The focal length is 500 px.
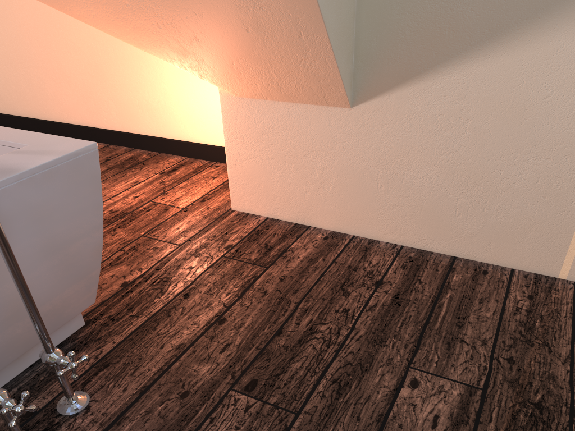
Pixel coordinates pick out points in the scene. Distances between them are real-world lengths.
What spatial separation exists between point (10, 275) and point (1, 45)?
9.34 ft

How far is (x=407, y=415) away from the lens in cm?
133

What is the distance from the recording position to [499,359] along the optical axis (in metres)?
1.49

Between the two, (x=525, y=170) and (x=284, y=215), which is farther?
(x=284, y=215)

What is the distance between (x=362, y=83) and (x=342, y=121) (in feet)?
0.54

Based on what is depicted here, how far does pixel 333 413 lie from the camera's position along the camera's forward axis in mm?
1341

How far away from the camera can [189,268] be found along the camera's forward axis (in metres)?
1.96

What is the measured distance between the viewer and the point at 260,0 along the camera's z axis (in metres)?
1.50

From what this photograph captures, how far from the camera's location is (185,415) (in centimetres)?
135

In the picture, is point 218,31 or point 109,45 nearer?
point 218,31

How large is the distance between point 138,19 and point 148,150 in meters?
1.45

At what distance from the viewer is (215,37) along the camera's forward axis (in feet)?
5.70

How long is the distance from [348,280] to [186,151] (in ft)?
5.26

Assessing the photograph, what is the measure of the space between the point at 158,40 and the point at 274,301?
42.2 inches

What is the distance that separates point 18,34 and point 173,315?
101 inches

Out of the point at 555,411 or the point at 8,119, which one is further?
the point at 8,119

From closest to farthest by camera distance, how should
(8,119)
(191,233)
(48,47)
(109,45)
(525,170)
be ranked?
(525,170) < (191,233) < (109,45) < (48,47) < (8,119)

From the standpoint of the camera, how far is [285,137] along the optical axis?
6.73 ft

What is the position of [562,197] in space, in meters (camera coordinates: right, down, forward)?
(0.92, -0.13, 1.67)

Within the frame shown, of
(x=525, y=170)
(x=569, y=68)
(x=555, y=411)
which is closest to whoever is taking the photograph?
(x=555, y=411)

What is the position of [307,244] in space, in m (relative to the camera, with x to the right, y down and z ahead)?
(0.08, 0.04, 2.09)

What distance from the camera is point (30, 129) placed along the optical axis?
3.62m

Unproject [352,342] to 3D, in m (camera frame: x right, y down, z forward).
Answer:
(0.21, 0.34, 1.57)
